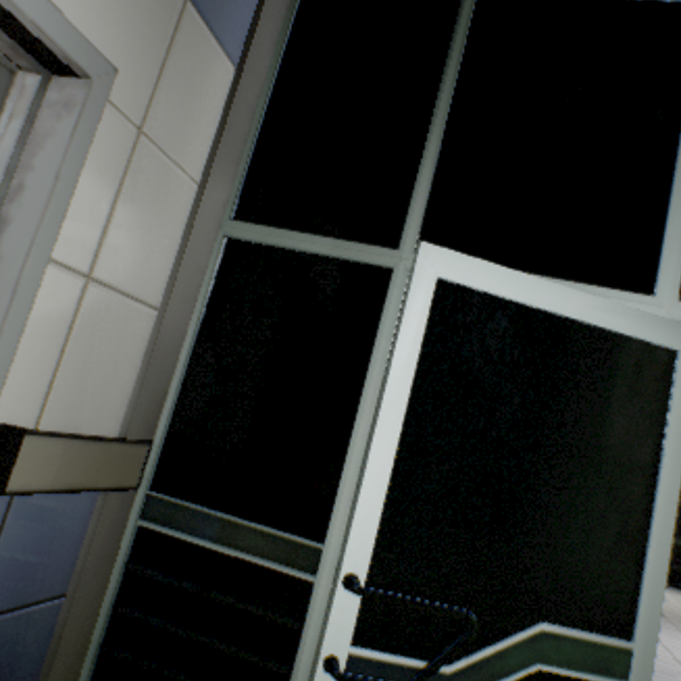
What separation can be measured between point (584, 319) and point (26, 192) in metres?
1.70

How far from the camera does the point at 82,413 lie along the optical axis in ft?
7.12

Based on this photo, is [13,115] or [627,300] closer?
[13,115]

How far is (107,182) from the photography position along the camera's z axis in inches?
79.2

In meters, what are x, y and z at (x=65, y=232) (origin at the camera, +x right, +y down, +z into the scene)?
(-0.78, -0.32, 1.90)

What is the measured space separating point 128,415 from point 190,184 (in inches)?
34.2

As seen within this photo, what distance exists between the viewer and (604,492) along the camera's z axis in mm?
2113

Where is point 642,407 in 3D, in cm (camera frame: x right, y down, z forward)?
(98, 21, 216)

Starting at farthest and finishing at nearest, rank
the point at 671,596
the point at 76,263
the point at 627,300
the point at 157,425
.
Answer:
the point at 671,596 → the point at 157,425 → the point at 627,300 → the point at 76,263

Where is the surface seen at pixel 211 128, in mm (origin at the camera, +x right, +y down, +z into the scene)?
(-491, -822, 2501)

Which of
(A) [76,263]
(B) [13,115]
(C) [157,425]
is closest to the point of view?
(B) [13,115]

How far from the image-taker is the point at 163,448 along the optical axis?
2.60 meters

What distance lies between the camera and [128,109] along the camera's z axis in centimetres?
202

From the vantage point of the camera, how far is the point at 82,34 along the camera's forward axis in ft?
5.64

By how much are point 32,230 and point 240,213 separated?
107 centimetres

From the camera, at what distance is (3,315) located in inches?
67.7

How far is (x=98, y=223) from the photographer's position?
2022 mm

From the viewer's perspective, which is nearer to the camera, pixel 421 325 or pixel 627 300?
pixel 421 325

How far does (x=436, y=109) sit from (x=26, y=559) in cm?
210

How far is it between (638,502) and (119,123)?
6.56ft

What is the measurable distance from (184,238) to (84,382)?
2.15ft

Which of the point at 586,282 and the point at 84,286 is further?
the point at 586,282

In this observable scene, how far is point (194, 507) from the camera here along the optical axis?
2.51m
